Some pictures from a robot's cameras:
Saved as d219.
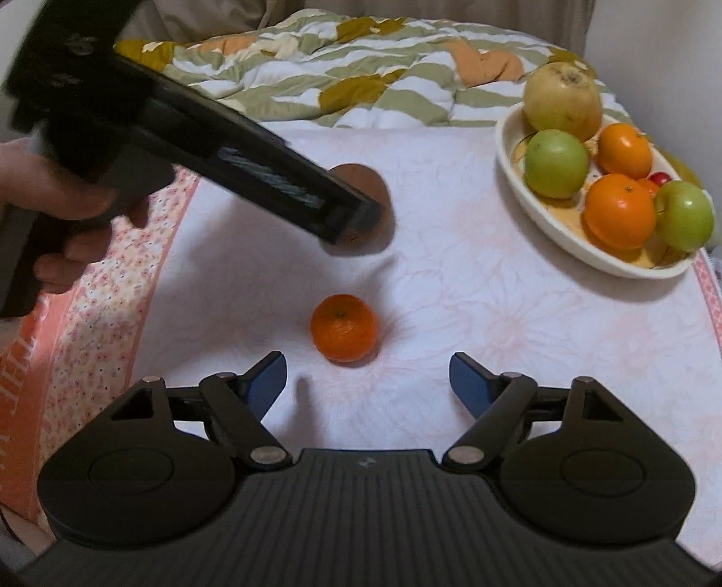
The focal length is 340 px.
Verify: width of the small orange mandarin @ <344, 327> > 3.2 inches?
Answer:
no
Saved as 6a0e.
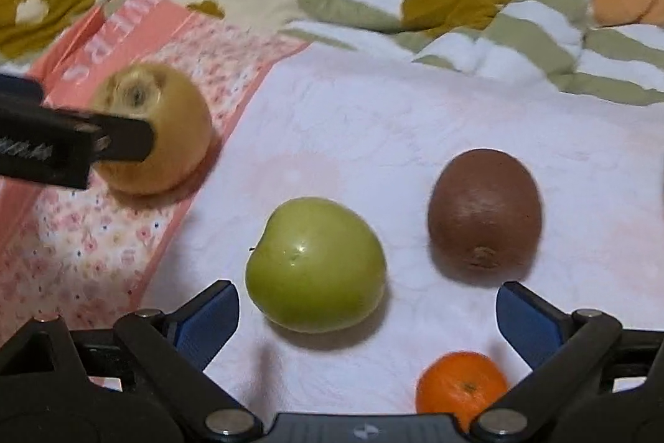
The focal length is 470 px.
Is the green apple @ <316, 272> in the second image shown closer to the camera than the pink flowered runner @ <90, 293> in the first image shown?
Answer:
yes
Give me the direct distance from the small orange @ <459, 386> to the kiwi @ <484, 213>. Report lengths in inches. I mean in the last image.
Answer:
2.8 inches
